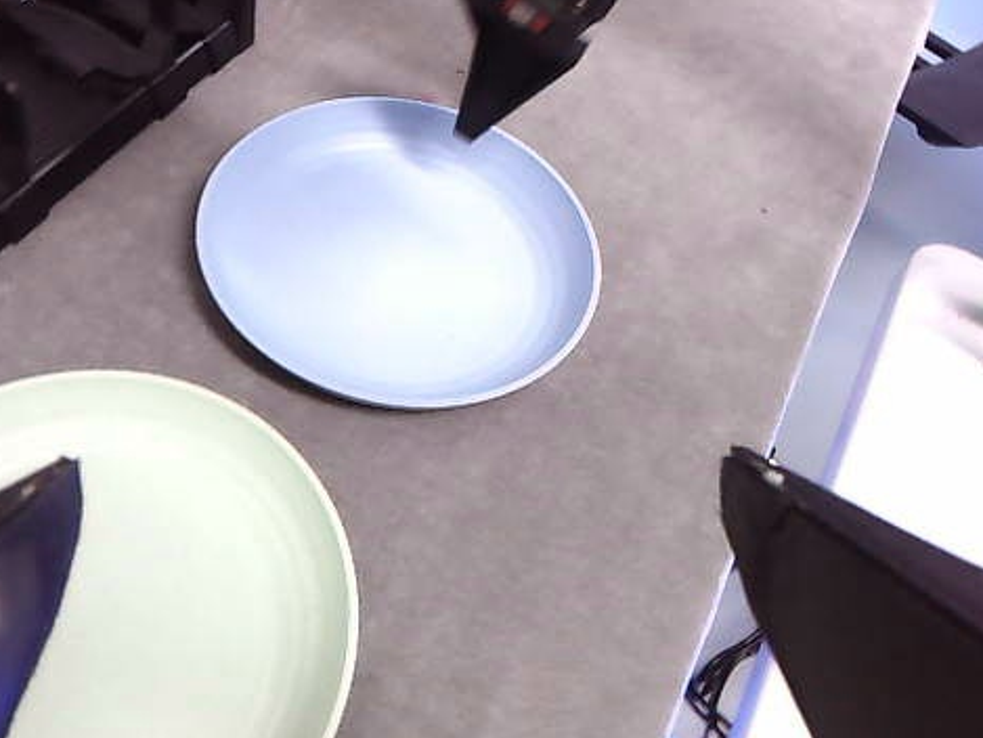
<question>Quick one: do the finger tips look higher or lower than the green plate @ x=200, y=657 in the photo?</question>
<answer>Higher.</answer>
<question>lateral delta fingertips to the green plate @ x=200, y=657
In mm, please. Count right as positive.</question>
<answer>-75</answer>
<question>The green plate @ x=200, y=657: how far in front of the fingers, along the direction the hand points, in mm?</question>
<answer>166</answer>
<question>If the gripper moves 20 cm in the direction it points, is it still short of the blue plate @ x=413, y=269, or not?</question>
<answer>Yep.</answer>
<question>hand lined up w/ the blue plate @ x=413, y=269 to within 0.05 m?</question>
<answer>Nope.</answer>
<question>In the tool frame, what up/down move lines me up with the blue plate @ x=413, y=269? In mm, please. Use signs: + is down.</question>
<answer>87</answer>
